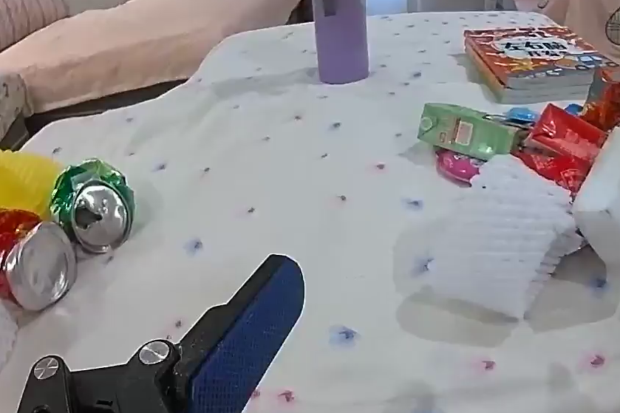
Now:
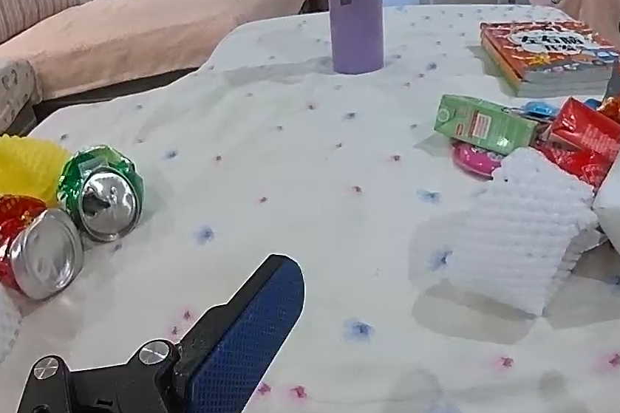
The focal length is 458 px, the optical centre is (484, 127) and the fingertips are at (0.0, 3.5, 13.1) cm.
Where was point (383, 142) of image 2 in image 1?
[368, 151]
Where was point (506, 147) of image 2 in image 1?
[488, 153]
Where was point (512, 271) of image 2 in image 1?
[492, 276]
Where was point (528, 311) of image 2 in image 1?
[510, 314]
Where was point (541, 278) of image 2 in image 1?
[521, 282]
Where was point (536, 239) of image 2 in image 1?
[514, 243]
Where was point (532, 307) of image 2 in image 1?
[513, 311]
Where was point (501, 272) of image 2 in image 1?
[481, 277]
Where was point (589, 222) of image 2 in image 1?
[567, 226]
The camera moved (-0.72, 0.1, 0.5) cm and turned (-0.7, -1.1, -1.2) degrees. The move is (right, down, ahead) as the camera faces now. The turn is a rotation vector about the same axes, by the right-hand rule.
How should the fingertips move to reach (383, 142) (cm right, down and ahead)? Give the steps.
Match in image 1: (368, 151)
Lens distortion: small
Corrected for the turn = (368, 151) rotated by (0.7, 1.1, 1.2) degrees = (377, 143)
Disparity in x = 377 - 383 = -6 px, too small to triangulate
Depth: about 38.3 cm
Right of the camera: about -8.6 cm
Down from the camera: about 1.3 cm
From the fingertips = (right, down, depth) - fingertips = (-8.6, 1.3, 38.3) - (0.0, 3.5, 13.1) = (-8.6, -2.2, 25.2) cm
Between the fingers? no
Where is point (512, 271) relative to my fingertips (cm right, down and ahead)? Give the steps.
Match in image 1: (492, 276)
Lens distortion: too large to triangulate
Depth: about 22.1 cm
Right of the camera: about 1.4 cm
Down from the camera: about 7.2 cm
From the fingertips = (right, down, depth) - fingertips = (1.4, 7.2, 22.1) - (0.0, 3.5, 13.1) = (1.4, 3.7, 9.0) cm
Between the fingers? no
